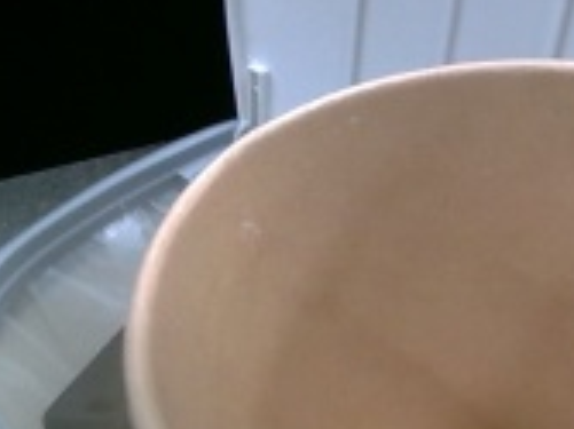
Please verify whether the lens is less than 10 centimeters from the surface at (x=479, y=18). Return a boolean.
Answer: False
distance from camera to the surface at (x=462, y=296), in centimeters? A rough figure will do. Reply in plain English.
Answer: From the viewpoint of this photo, the surface at (x=462, y=296) is 12 centimeters away.
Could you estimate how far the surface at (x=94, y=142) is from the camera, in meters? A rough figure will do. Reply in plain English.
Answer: From the viewpoint of this photo, the surface at (x=94, y=142) is 1.49 meters away.
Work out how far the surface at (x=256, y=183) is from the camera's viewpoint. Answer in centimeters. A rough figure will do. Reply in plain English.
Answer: The depth of the surface at (x=256, y=183) is 9 centimeters.
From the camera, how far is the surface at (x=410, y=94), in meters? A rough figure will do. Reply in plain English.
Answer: The range from the camera to the surface at (x=410, y=94) is 0.09 meters.
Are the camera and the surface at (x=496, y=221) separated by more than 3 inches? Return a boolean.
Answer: True
